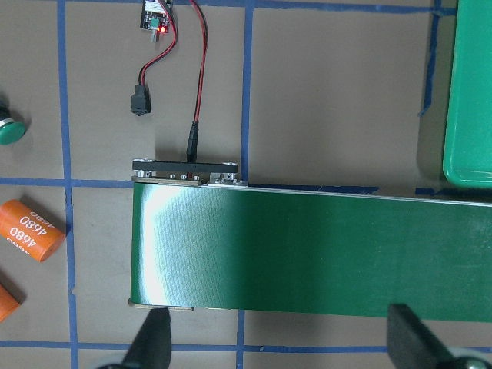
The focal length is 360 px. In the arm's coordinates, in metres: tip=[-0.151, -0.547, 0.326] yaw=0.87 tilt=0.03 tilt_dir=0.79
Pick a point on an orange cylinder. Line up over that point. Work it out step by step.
Orange cylinder: pixel (24, 228)
Where the gripper would land: (253, 209)
Offset right in the image ≈ -0.289 m
Offset up in the image ≈ -0.024 m
Image right, in the arm's axes = (cos(yaw), sin(yaw)) = (cos(0.87), sin(0.87)) = (0.645, 0.764)
Image up, in the arm's axes = (-sin(yaw), cos(yaw)) = (-0.764, 0.645)
Move = offset right × image right + offset up × image up = -0.289 × (0.645, 0.764) + (-0.024) × (-0.764, 0.645) = (-0.168, -0.236) m
New position = tip + move = (-0.151, -0.547) + (-0.168, -0.236) = (-0.319, -0.783) m
Distance to move = √((-0.168)² + (-0.236)²) = 0.290 m
Lined up before the move (within 0.02 m)? 0.290 ≥ 0.02, so no
